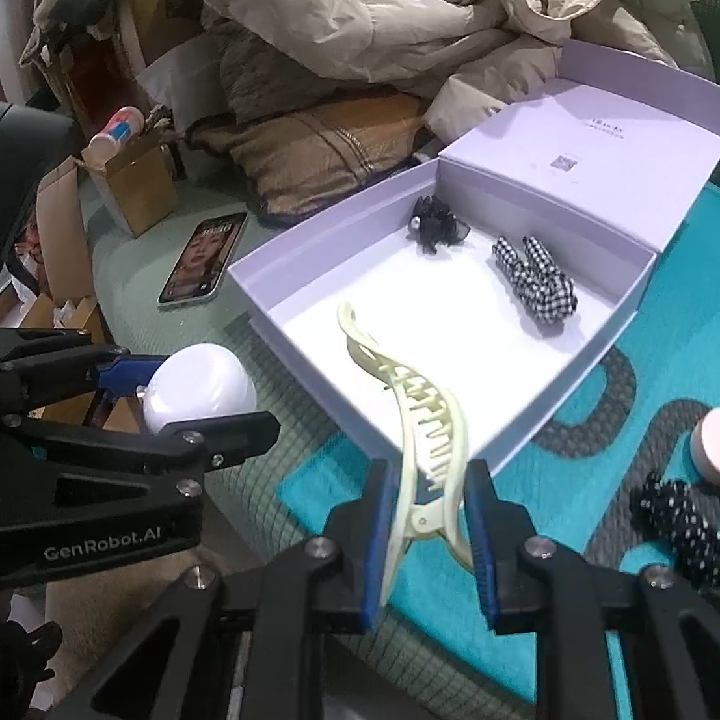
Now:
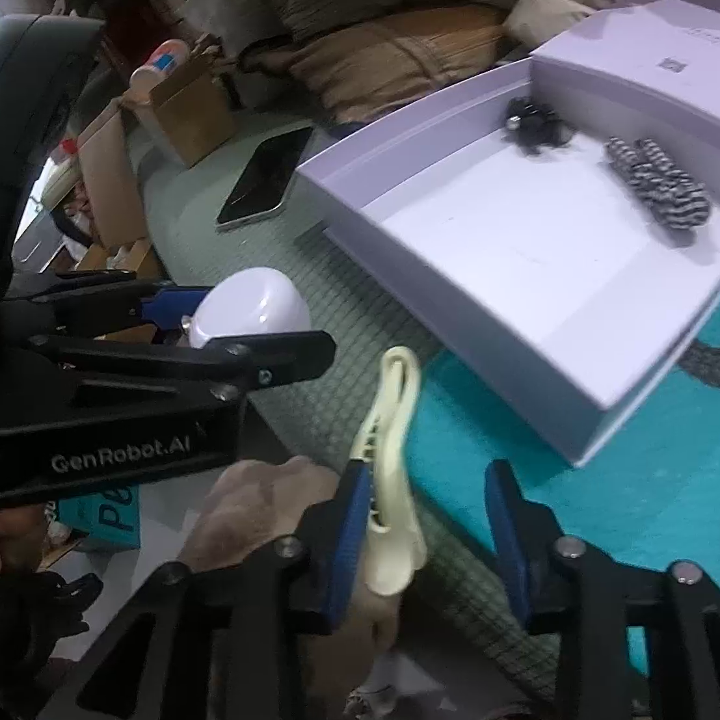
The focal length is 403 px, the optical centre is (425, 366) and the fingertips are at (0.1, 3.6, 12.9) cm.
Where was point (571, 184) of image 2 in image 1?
[459, 280]
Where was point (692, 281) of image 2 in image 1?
[551, 368]
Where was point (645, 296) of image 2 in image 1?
[508, 384]
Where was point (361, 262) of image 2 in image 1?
[276, 352]
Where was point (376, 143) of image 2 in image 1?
[293, 246]
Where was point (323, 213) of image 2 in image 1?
[247, 306]
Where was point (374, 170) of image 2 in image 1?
[289, 271]
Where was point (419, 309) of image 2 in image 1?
[319, 396]
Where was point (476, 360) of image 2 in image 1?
[362, 439]
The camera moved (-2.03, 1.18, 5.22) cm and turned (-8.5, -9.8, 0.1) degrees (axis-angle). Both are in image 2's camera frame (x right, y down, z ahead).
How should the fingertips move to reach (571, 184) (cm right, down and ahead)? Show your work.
Match in image 1: (459, 280)
Lens distortion: too large to triangulate
Depth ≈ 24.0 cm
Right of the camera ≈ 9.9 cm
Down from the camera ≈ -12.3 cm
From the fingertips = (right, down, depth) − fingertips = (9.9, -12.3, 24.0) − (0.1, 3.6, 12.9) = (9.8, -15.9, 11.1) cm
Would closing now pinch that exact spot? no
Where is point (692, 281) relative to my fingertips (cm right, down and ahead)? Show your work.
Match in image 1: (551, 368)
Lens distortion: too large to triangulate
Depth ≈ 18.5 cm
Right of the camera ≈ 14.9 cm
Down from the camera ≈ -4.8 cm
From the fingertips = (right, down, depth) − fingertips = (14.9, -4.8, 18.5) − (0.1, 3.6, 12.9) = (14.8, -8.4, 5.6) cm
Would closing now pinch that exact spot? no
